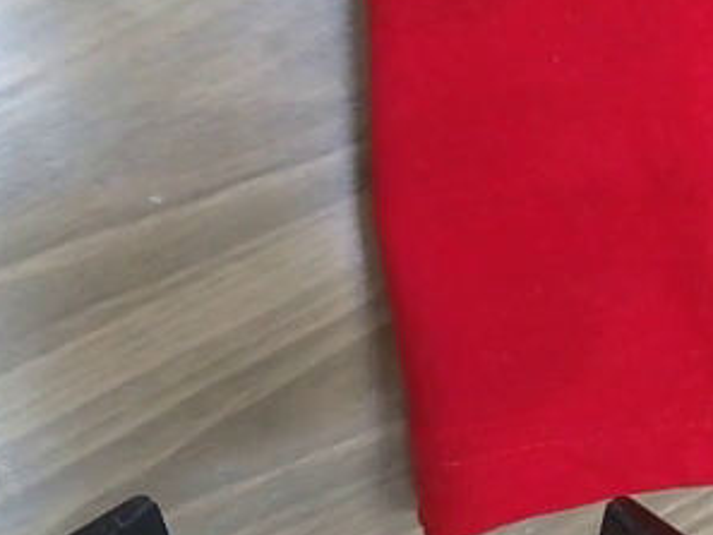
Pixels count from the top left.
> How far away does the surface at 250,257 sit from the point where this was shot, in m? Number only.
0.185
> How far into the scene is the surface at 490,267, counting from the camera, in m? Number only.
0.192
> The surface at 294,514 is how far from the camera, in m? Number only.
0.198
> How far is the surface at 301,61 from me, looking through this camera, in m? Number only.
0.179
